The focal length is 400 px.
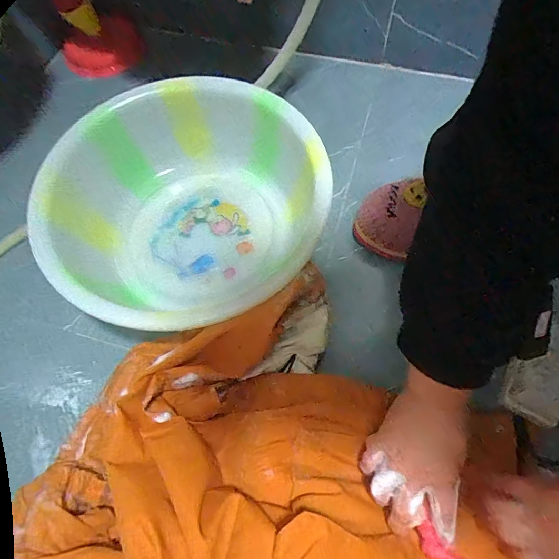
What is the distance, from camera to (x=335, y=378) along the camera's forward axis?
440 mm

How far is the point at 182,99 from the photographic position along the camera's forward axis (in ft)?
1.791

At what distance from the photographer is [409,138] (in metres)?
0.647

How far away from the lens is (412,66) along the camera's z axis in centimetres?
69.4

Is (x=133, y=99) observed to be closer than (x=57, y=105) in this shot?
Yes

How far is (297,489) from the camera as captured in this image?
0.387 m

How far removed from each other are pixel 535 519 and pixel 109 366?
1.603 ft

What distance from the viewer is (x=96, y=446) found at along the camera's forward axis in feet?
1.513

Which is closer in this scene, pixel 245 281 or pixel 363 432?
pixel 363 432

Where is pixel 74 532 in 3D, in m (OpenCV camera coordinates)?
(-0.196, 0.242, 0.384)

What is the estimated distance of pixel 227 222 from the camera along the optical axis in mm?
581

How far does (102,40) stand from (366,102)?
0.495m

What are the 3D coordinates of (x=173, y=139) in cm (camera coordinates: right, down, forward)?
(-15.5, -20.4, 58.7)

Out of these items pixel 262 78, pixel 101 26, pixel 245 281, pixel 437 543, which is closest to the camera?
pixel 437 543

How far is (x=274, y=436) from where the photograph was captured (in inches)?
16.32

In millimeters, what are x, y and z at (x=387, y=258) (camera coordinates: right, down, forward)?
(146, -28, 544)

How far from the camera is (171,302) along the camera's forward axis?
0.532 metres

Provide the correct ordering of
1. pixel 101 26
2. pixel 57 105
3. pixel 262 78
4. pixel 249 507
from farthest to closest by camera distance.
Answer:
pixel 57 105
pixel 101 26
pixel 262 78
pixel 249 507

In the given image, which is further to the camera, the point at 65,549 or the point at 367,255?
the point at 367,255

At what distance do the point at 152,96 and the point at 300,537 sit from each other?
1.771 feet

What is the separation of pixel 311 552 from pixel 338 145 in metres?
0.536

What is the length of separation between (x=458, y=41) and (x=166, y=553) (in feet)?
2.626

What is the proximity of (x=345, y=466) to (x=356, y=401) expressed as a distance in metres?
0.069
